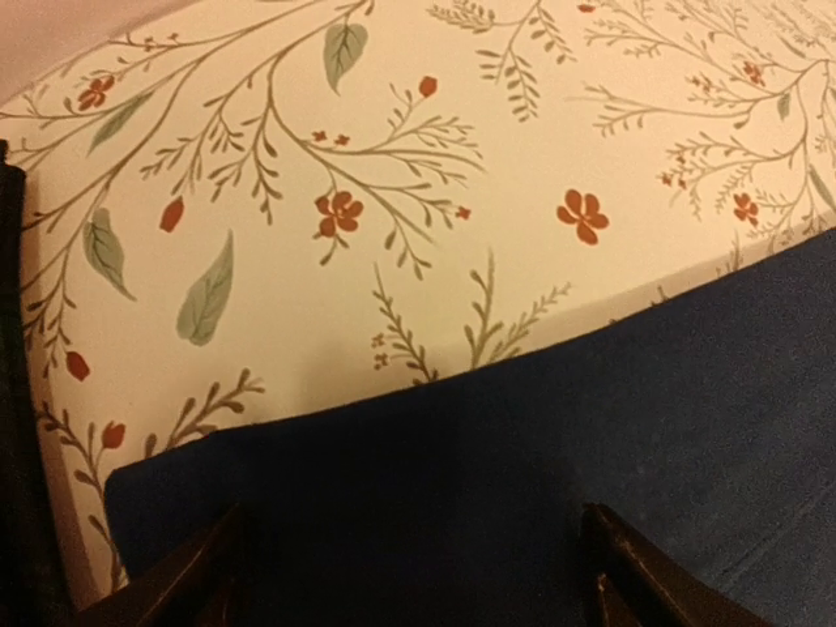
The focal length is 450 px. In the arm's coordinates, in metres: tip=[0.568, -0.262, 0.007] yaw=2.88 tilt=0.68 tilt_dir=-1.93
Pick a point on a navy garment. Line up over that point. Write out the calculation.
Navy garment: pixel (419, 506)
Spot straight below the gripper: (414, 529)
Gap right in the image ~ 0.002 m
Gap up in the image ~ 0.006 m
Image right, in the arm's axes = (cos(yaw), sin(yaw)) = (cos(2.88), sin(2.88)) = (-0.966, 0.259)
Image up, in the arm's axes = (-sin(yaw), cos(yaw)) = (-0.259, -0.966)
Move = gap right * image right + gap up * image up = 0.002 * (-0.966, 0.259) + 0.006 * (-0.259, -0.966) = (-0.003, -0.005) m
New position = tip + move = (0.568, -0.262) + (-0.003, -0.005) = (0.565, -0.267) m
Distance to move = sqrt((-0.003)**2 + (-0.005)**2) = 0.006 m
Lined up before the move (within 0.02 m)? 0.006 < 0.02, so yes
